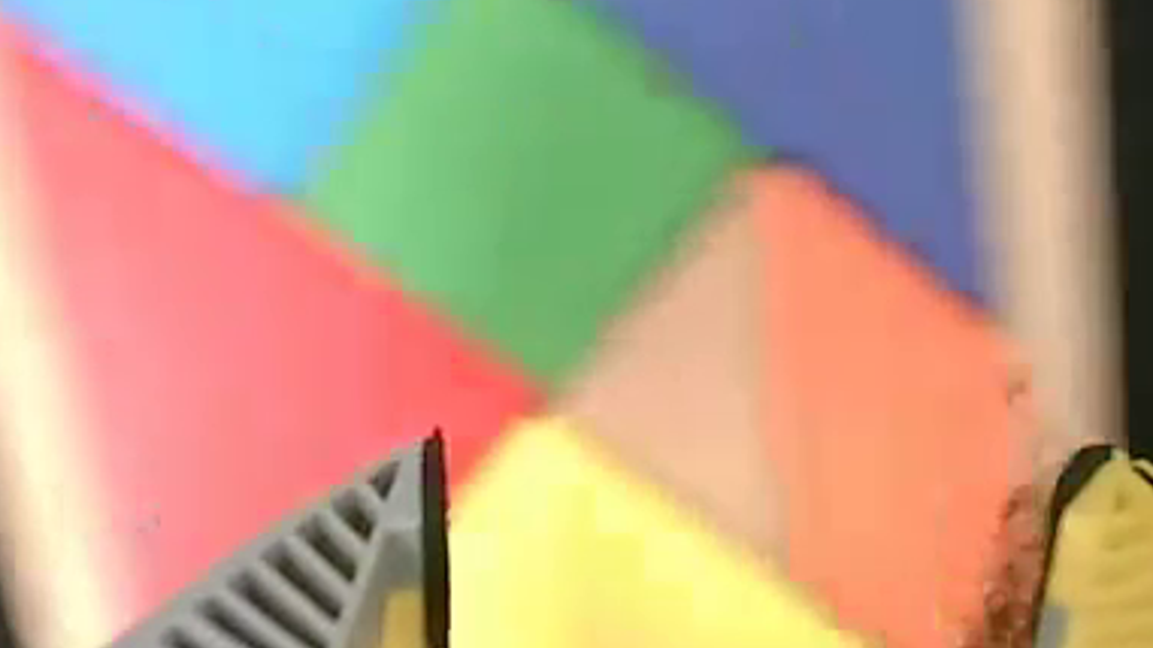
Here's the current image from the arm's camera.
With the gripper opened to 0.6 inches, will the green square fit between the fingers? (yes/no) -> no
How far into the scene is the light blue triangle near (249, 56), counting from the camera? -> 5.6 inches
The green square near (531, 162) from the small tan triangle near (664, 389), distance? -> 1.2 inches
